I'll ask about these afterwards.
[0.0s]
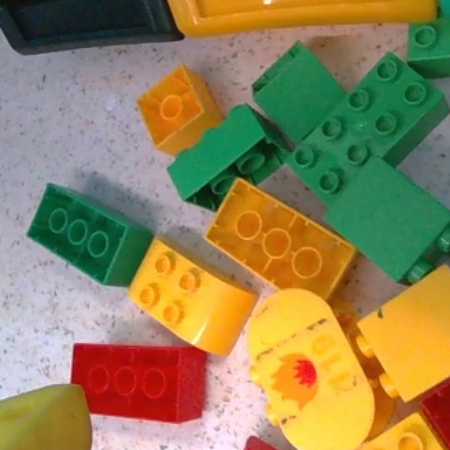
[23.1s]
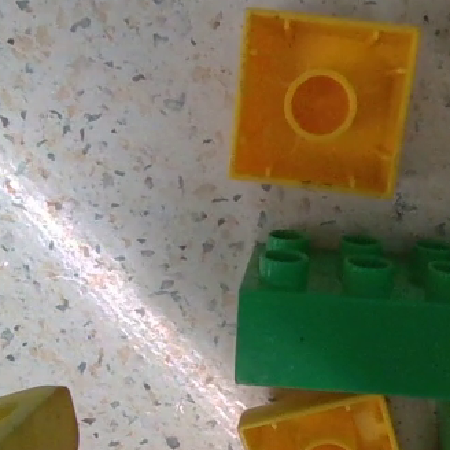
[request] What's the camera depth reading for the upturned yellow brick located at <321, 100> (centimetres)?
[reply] roughly 10 centimetres
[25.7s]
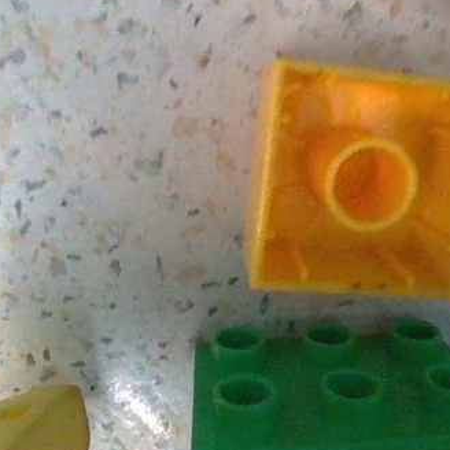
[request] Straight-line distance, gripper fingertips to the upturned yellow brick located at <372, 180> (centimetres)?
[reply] roughly 4 centimetres
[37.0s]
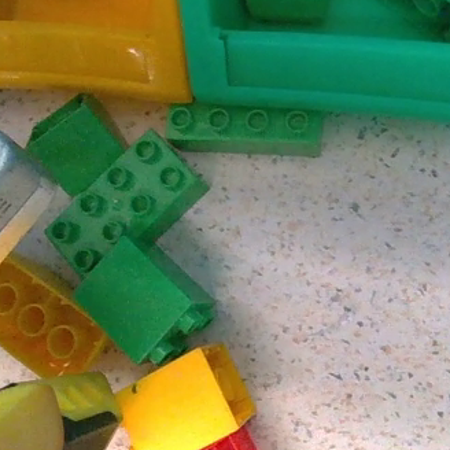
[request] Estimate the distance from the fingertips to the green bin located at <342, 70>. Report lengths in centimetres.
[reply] roughly 13 centimetres
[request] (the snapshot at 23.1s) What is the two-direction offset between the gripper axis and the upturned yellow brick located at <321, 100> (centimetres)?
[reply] right 1 centimetre, then up 5 centimetres
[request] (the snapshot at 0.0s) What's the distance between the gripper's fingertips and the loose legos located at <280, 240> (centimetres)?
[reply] roughly 14 centimetres
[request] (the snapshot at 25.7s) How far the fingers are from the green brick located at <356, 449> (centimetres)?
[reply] roughly 2 centimetres
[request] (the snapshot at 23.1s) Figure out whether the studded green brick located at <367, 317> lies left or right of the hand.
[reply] right
